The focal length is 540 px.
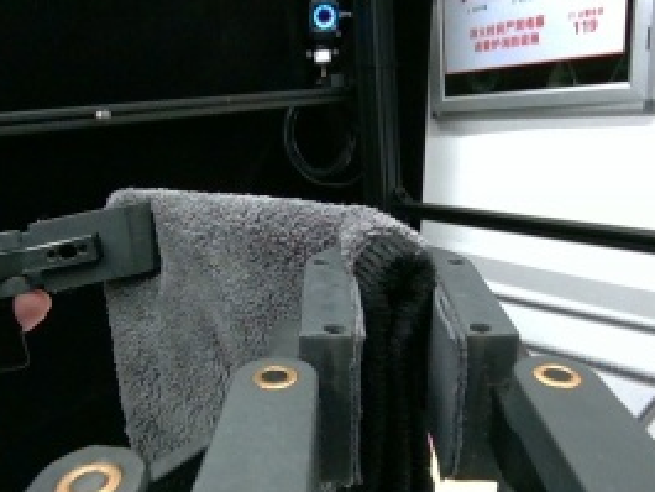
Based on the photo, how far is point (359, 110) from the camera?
1.426 m

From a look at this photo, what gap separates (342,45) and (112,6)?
56.3cm

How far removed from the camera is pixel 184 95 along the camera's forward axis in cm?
120.9

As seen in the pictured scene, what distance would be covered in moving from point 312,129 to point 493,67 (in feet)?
1.658

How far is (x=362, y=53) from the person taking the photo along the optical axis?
1377 mm

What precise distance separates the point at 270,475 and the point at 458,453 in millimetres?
39

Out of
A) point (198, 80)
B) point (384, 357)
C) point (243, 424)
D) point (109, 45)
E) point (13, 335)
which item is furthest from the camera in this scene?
point (198, 80)

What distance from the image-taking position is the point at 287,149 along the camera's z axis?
4.673 feet

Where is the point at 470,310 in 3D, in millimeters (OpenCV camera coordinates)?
(22, 10, 83)

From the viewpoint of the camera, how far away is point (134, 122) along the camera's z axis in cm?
109.2

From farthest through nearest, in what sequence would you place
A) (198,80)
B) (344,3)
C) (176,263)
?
(344,3) → (198,80) → (176,263)

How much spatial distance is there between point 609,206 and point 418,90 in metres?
0.564

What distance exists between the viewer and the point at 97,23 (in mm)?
1071

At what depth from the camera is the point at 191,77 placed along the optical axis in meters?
1.214

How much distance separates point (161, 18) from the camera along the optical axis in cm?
115.0

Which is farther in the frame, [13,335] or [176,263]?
[13,335]

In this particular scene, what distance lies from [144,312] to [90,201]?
104.9 cm

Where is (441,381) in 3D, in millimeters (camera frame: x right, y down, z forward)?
(18, 22, 85)

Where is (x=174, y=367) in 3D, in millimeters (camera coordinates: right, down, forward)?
(-49, 39, 174)

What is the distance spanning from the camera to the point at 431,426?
3.58 inches

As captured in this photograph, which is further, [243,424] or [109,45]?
[109,45]

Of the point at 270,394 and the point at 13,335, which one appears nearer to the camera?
the point at 270,394

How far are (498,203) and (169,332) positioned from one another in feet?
4.734
